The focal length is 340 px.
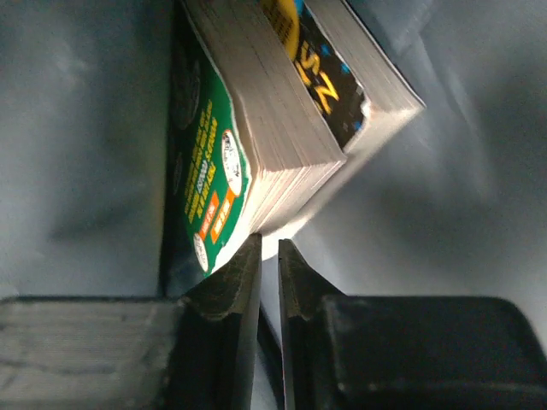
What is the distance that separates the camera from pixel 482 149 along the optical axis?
0.099 meters

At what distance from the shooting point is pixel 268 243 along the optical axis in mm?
167

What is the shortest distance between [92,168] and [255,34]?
82 mm

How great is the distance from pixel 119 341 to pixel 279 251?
0.316 ft

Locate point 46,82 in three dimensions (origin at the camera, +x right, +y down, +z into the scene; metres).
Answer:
(-0.072, -0.039, 0.104)

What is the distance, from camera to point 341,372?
0.033 meters

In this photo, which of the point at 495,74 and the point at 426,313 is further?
the point at 495,74

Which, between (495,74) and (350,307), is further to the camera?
(495,74)

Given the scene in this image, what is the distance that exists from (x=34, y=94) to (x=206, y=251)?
101 millimetres

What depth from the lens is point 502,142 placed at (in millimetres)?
94

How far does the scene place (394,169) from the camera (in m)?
0.125

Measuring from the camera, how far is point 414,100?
0.353ft

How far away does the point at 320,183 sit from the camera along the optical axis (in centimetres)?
12.2

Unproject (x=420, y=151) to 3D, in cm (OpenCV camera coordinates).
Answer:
(5.0, -1.8, 11.5)

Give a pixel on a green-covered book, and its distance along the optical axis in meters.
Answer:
[205,170], 0.144 meters

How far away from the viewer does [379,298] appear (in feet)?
0.116

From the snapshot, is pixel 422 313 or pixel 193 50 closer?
pixel 422 313

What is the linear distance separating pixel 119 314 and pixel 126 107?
0.381 feet
